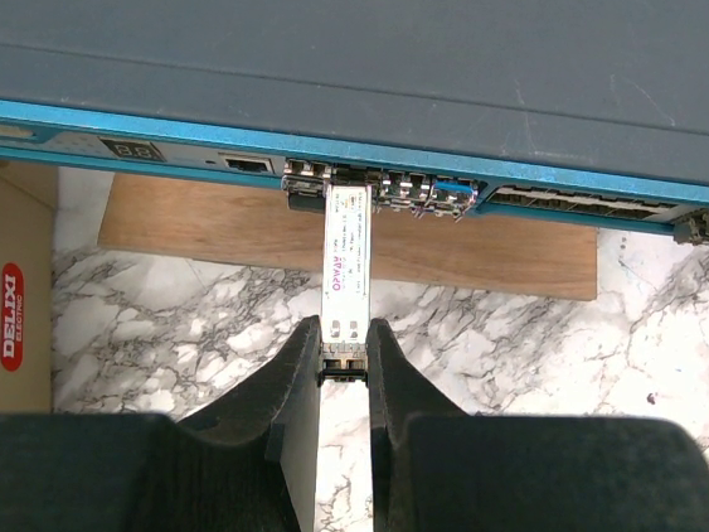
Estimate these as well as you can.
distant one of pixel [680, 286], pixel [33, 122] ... pixel [680, 286]
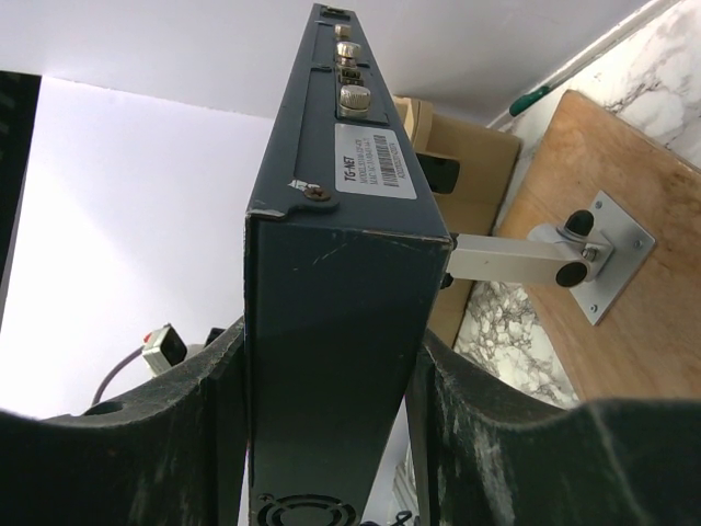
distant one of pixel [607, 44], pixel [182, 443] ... pixel [607, 44]
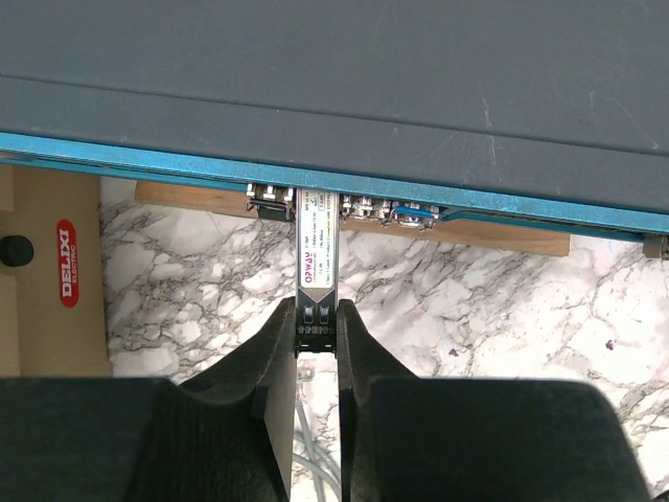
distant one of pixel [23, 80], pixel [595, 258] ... pixel [595, 258]
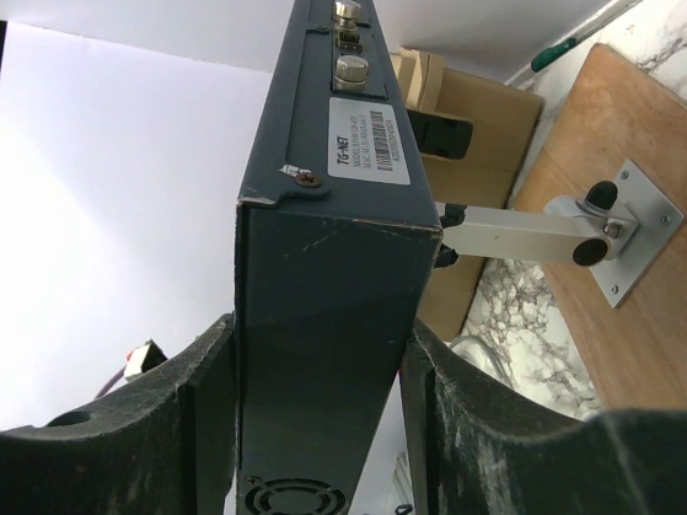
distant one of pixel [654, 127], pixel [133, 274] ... pixel [133, 274]
